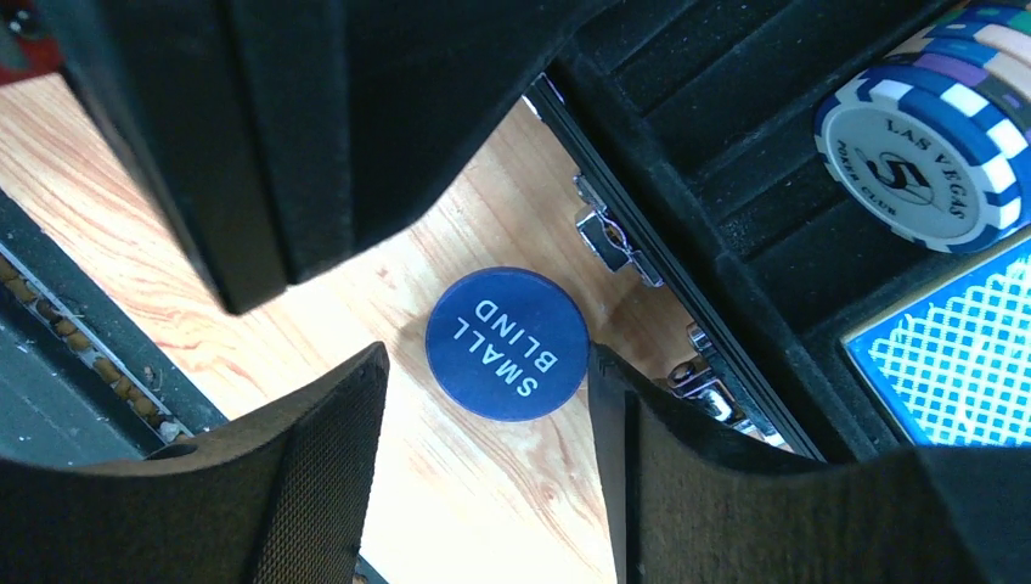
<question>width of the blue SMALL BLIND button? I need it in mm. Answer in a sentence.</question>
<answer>The blue SMALL BLIND button is approximately 47 millimeters in width.</answer>
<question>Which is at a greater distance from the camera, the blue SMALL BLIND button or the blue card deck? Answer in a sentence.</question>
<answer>Between the blue SMALL BLIND button and the blue card deck, the more distant from the lens is the blue SMALL BLIND button.</answer>
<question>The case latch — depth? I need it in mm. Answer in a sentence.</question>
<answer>The case latch appears at a camera distance of 106 millimeters.</answer>
